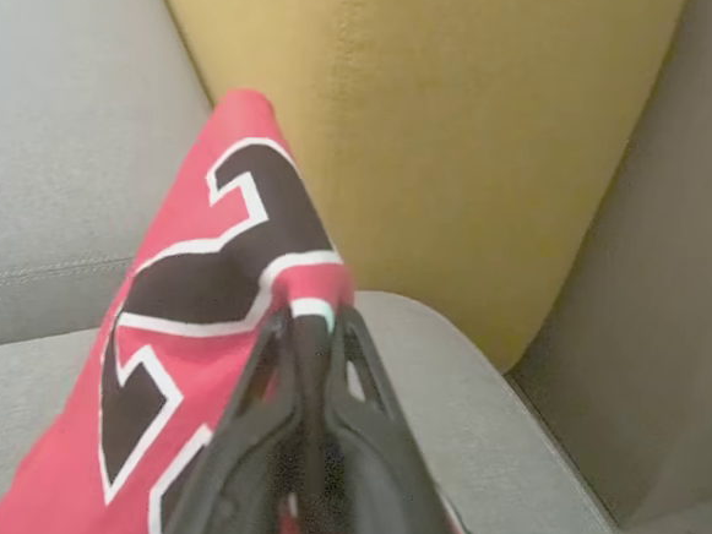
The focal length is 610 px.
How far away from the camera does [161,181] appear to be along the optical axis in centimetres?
55.6

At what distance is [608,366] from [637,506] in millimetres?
154

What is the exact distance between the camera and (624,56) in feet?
1.539

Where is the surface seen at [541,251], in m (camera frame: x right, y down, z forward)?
(0.173, -0.014, 0.585)

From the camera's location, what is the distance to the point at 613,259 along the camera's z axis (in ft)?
1.984

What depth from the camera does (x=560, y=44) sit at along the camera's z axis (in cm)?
44.1

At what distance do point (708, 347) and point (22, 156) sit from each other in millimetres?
637

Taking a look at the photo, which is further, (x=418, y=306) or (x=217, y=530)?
(x=418, y=306)

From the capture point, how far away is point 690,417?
0.568m

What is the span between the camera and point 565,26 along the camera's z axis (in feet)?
1.416

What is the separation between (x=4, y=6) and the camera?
0.819m

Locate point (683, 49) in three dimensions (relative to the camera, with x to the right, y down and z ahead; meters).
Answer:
(0.260, -0.174, 0.501)

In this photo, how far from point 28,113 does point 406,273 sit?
41.9cm

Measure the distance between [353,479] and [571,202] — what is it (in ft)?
1.741

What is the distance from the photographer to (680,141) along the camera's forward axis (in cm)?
51.8

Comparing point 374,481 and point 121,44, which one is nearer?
point 374,481

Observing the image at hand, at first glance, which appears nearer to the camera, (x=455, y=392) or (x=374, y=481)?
(x=374, y=481)

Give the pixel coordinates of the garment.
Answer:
[183,325]
